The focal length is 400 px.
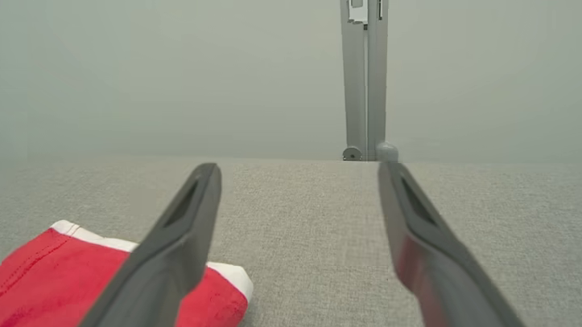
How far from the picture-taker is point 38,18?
697 mm

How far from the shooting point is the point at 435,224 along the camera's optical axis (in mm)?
87

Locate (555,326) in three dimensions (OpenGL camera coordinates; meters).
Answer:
(0.156, -0.097, -0.239)

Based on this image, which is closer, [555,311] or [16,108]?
[555,311]

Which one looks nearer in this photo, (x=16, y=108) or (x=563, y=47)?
(x=563, y=47)

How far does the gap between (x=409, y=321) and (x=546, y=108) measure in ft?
1.576

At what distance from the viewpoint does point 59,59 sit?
28.81 inches

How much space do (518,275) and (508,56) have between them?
399 mm

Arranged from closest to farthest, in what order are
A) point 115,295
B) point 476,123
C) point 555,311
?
point 115,295 → point 555,311 → point 476,123

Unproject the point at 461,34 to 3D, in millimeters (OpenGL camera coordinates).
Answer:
(243, 185, -557)

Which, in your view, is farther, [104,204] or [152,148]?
[152,148]

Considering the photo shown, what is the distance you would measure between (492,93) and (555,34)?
0.111 m

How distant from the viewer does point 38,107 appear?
804 millimetres

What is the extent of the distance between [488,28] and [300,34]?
0.883ft

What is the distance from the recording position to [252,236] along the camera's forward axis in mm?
336

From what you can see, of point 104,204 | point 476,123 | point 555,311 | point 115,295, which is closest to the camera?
point 115,295

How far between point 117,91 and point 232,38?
26.3 centimetres

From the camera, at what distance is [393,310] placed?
10.36 inches

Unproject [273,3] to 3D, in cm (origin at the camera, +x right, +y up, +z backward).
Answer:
(-2.8, 24.6, -59.3)

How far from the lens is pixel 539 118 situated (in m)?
0.591

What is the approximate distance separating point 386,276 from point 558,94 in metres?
0.463

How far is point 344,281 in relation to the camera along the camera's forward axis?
287 millimetres

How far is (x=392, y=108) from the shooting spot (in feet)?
2.087
